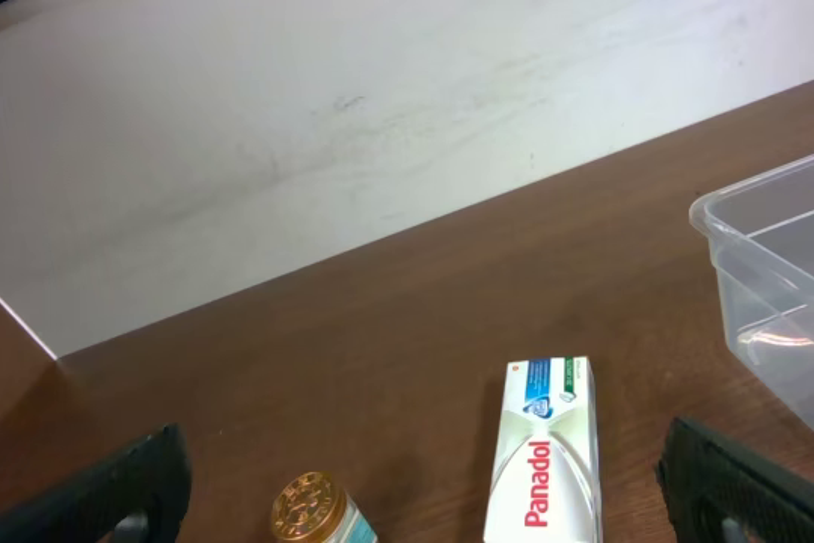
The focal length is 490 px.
Relative to where the jaws point in the wrist view, the container at (315, 515) is 13.1 centimeters down.
Relative to where the jaws point in the wrist view, the box at (543, 496) is 12.7 centimeters down.
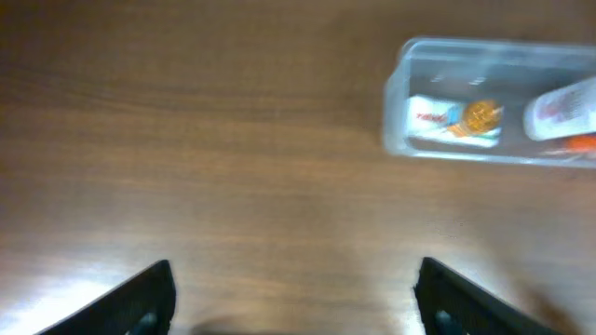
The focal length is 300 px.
Relative to where the jaws point in the wrist view, the container at (456, 70) is 1.5 centimeters up.
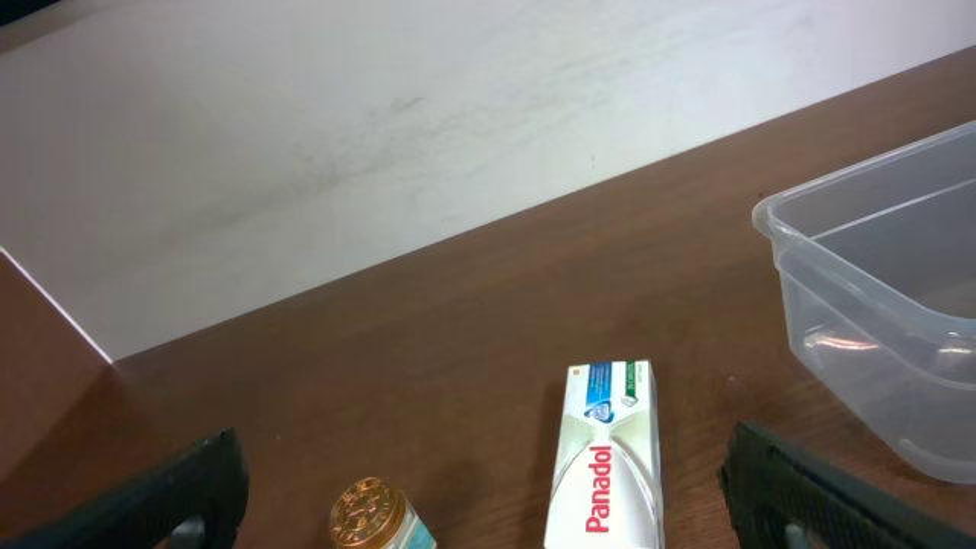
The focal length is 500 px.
Relative to where the jaws point in the wrist view, the box at (604, 502) is 12.7 centimeters down.
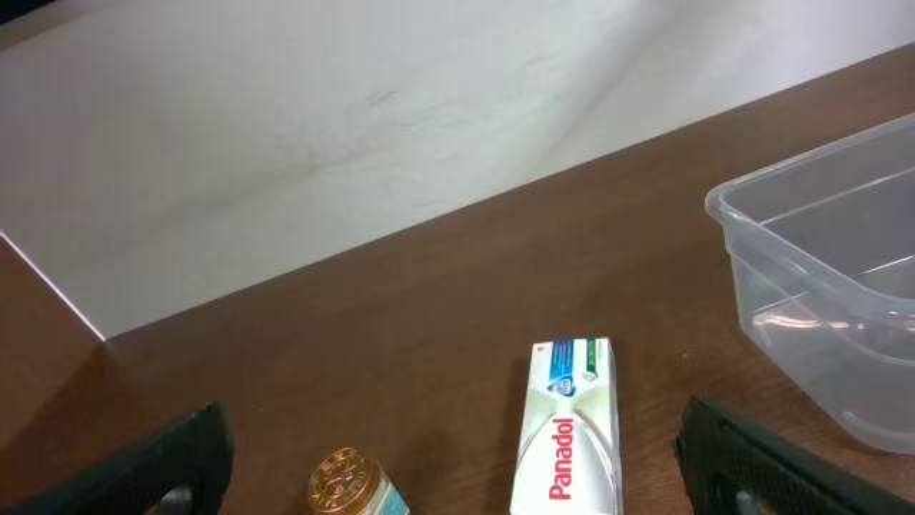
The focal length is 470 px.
Relative to where the jaws point in the wrist view, the container at (350, 488) is 13.0 centimeters down.
